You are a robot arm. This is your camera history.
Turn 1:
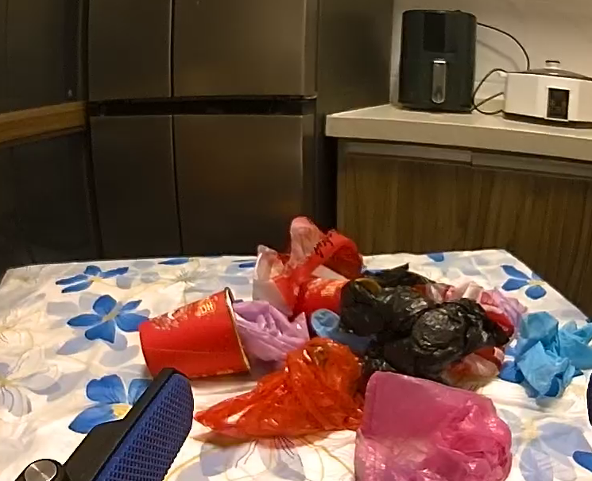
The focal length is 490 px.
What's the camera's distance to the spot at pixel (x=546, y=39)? 129.3 centimetres.
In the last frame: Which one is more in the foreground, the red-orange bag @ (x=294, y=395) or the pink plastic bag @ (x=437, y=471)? The pink plastic bag.
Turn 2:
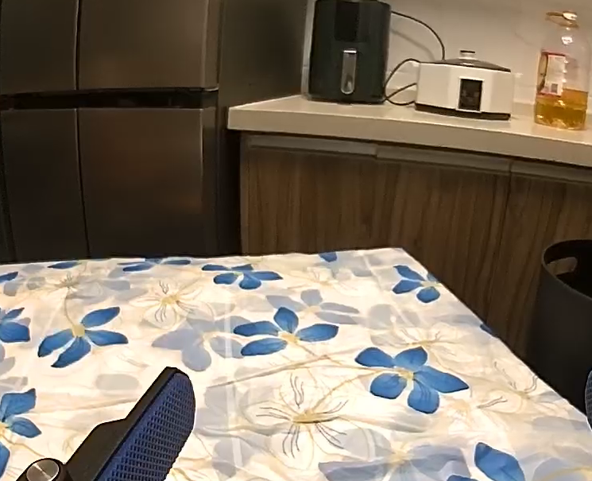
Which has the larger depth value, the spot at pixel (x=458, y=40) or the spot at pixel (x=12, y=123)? The spot at pixel (x=458, y=40).
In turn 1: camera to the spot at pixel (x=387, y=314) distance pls 33.9 centimetres.
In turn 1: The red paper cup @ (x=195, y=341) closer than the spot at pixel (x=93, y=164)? Yes.
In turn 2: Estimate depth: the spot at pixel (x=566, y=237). 95.7 centimetres.
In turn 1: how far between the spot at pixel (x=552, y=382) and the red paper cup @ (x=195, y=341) 29.7 centimetres.
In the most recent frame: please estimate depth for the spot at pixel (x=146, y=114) 100.9 centimetres.
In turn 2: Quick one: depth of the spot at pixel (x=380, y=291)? 59.9 centimetres.
